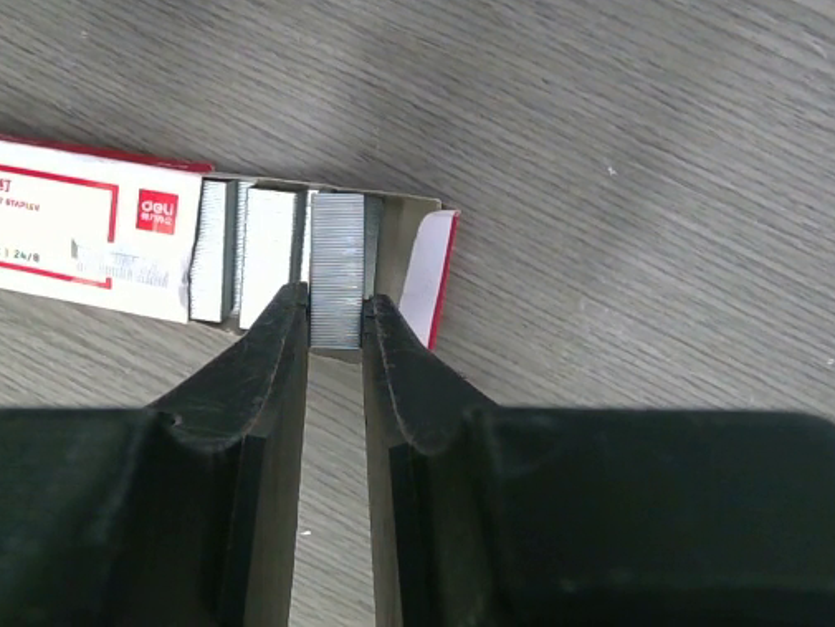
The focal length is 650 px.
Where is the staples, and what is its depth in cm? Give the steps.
Position in the image: (344, 263)
Edge pixels: (334, 351), (340, 194)
Apparent span = √((340 - 334)² + (351 - 194)²) = 157 px
Real span ≈ 3.6 cm
Depth = focal length · real span / apparent span = 650 · 3.6 / 157 = 14.9 cm
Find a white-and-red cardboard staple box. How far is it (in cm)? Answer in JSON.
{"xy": [65, 229], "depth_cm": 16.0}
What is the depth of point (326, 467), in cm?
17.7
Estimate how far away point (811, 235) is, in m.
0.148
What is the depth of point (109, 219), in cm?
15.8
